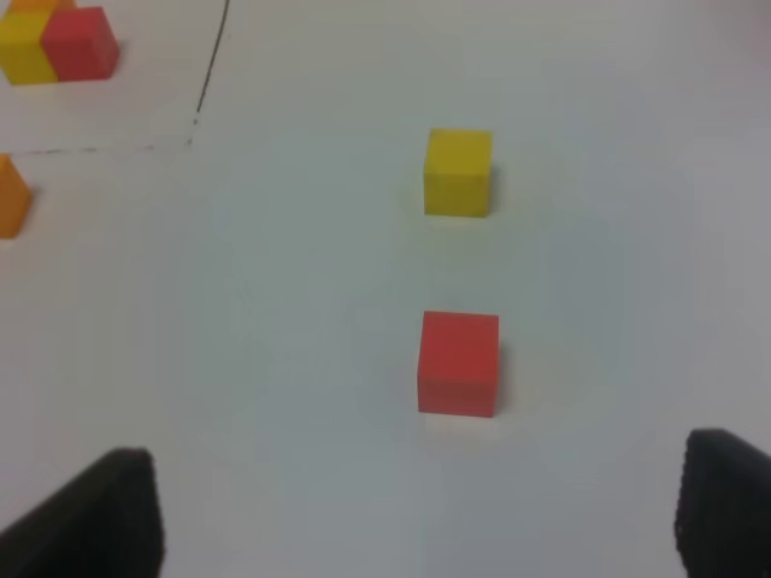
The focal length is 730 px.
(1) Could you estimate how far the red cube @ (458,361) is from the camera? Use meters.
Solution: 0.372 meters
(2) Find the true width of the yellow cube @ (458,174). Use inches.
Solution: 1.6 inches
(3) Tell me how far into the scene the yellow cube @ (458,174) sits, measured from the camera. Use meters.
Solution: 0.454 meters
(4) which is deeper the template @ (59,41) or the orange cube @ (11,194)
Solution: the template
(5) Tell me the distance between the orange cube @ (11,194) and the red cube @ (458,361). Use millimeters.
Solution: 321 millimeters
